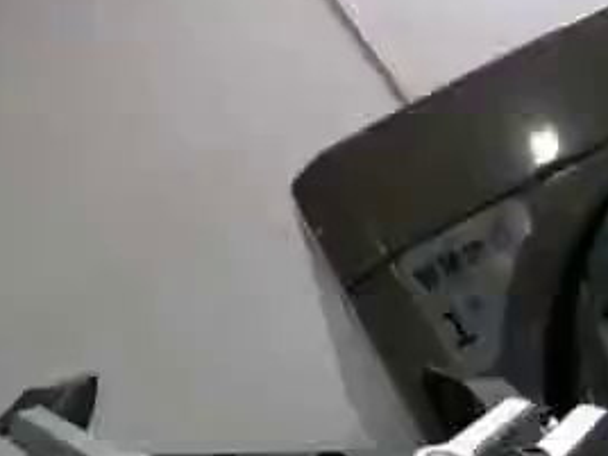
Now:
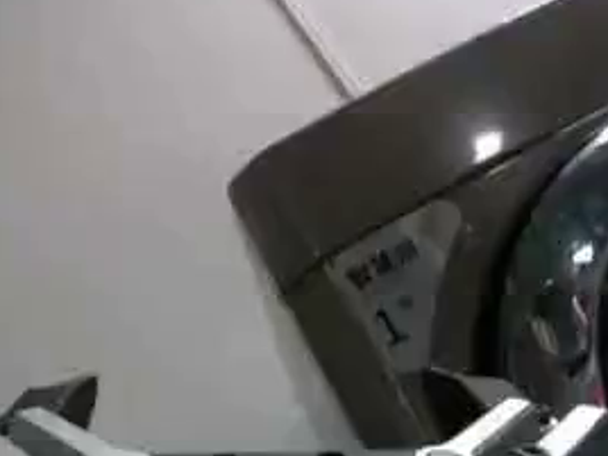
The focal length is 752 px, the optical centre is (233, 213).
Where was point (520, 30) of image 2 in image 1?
[590, 30]
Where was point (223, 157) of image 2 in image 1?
[283, 157]
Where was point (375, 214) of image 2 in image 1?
[442, 213]
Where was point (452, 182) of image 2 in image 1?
[523, 182]
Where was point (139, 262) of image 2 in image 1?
[191, 260]
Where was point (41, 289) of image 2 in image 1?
[95, 286]
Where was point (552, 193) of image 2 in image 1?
out of view
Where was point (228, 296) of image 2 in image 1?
[279, 296]
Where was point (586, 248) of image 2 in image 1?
out of view
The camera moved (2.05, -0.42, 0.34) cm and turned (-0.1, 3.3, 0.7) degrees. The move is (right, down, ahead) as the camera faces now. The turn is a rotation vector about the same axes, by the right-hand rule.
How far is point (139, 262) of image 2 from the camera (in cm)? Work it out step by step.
Match in image 1: (191, 260)
Lens distortion: small
Corrected for the turn = (191, 260) rotated by (0.1, -3.3, -0.7) degrees = (148, 260)
Parallax in x = 148 − 139 = 9 px, too small to triangulate
Depth ≈ 167.6 cm
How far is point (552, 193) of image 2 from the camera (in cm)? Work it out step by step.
Match in image 1: out of view, so can't triangulate
Depth ≈ 63.5 cm
